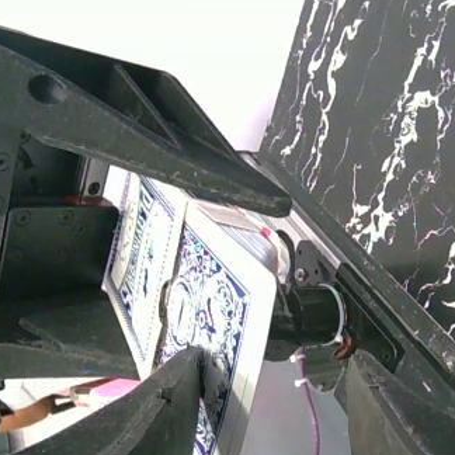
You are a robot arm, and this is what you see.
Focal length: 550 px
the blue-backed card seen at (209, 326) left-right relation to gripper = left
